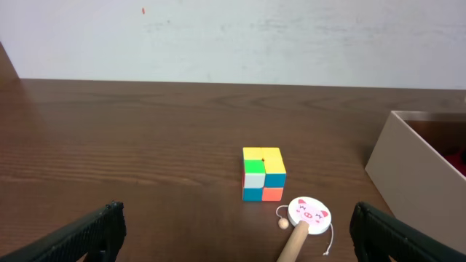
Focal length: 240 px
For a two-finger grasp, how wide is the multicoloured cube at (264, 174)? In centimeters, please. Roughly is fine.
Maybe 5 cm.

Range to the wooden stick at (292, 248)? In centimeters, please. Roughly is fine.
The wooden stick at (292, 248) sits about 24 cm away.

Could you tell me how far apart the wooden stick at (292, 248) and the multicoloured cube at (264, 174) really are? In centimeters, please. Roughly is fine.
Around 8 cm.

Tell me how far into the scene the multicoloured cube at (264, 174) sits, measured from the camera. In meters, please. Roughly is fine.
I'd estimate 0.28 m.

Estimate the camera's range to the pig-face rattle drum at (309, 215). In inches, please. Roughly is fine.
Roughly 11 in.

